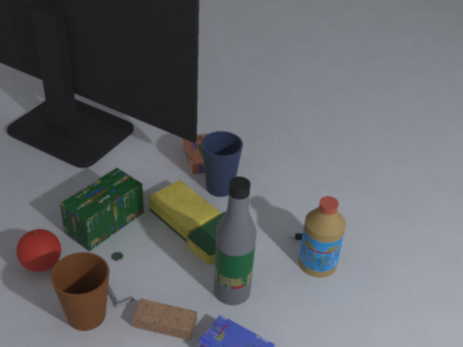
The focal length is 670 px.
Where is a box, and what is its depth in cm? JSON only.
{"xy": [102, 208], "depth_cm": 111.2}
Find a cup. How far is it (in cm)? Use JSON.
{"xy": [80, 281], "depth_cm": 102.8}
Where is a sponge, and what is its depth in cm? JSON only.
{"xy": [181, 208], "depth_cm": 117.6}
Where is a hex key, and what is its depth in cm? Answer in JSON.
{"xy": [116, 301], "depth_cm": 105.0}
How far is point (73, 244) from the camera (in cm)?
114.5
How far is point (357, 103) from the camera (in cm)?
151.5
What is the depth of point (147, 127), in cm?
140.8
